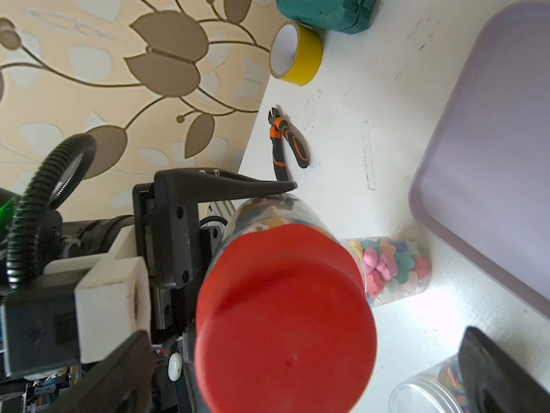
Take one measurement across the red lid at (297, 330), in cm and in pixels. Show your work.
Real size ≈ 5.9 cm
Edge pixels: (195, 356), (371, 313)
Size in pixels = √((371 − 195)² + (356 − 313)²) = 181 px
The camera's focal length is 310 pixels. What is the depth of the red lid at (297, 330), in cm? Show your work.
Depth = focal length × real size ÷ size in pixels = 310 × 5.9 ÷ 181 = 10.1 cm
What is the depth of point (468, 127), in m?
0.314
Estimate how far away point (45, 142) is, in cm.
56.6
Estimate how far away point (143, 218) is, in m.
0.200
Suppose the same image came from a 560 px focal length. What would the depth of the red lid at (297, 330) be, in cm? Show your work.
Depth = focal length × real size ÷ size in pixels = 560 × 5.9 ÷ 181 = 18.3 cm
